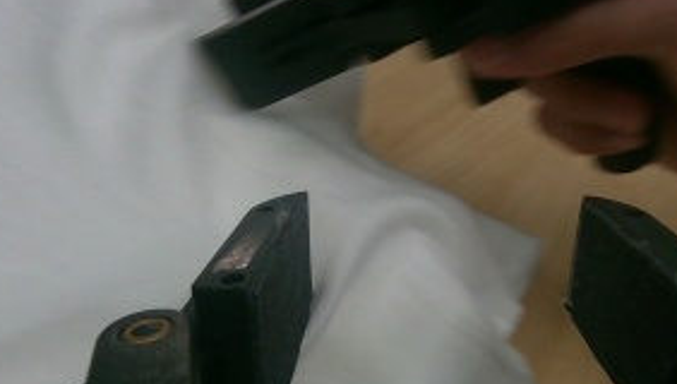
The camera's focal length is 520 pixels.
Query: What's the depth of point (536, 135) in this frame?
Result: 304 millimeters
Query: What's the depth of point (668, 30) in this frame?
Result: 129 millimeters
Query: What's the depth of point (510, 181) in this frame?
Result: 269 millimeters
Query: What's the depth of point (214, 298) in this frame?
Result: 73 millimeters
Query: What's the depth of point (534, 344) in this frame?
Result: 191 millimeters
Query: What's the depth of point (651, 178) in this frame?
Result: 278 millimeters
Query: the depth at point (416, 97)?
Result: 328 millimeters
